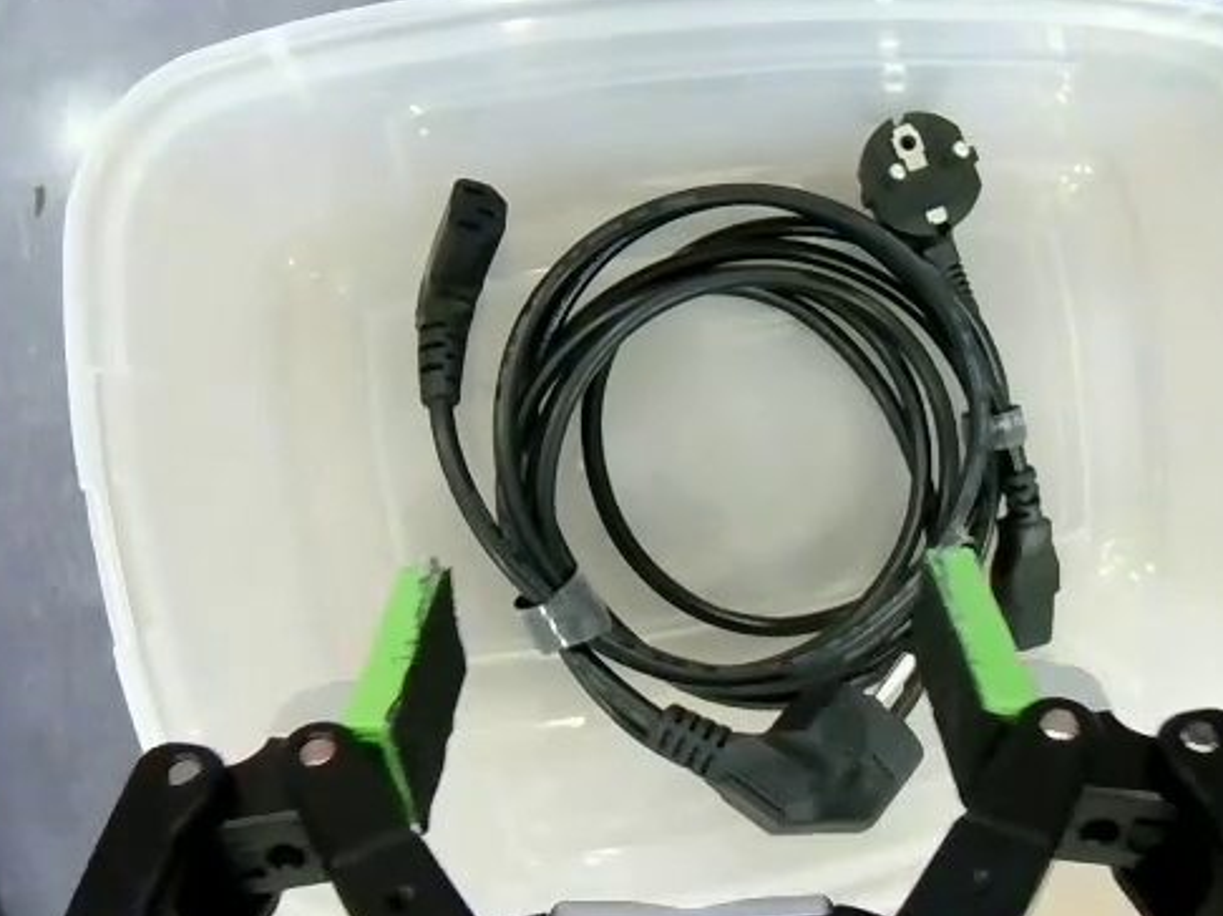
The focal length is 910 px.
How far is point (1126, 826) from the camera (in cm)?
8.9
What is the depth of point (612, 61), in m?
0.20
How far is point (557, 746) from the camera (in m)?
0.28
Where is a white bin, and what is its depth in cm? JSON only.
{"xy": [1163, 242], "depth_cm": 29.0}
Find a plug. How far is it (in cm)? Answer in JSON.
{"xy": [919, 162], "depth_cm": 26.6}
